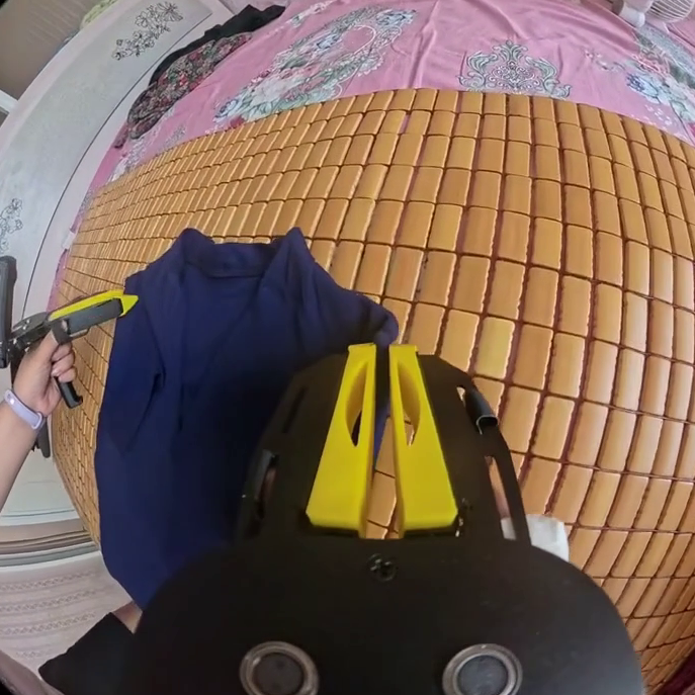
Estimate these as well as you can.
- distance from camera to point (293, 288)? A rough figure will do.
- Close to 9 inches.
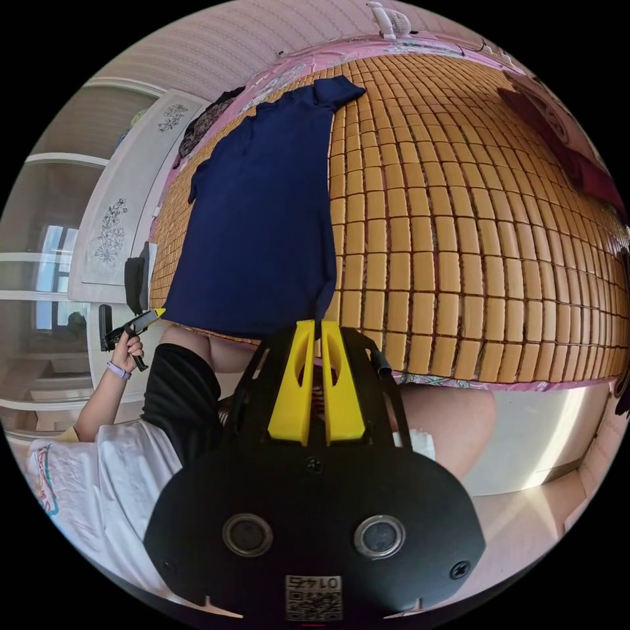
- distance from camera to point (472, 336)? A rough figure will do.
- Close to 5 inches.
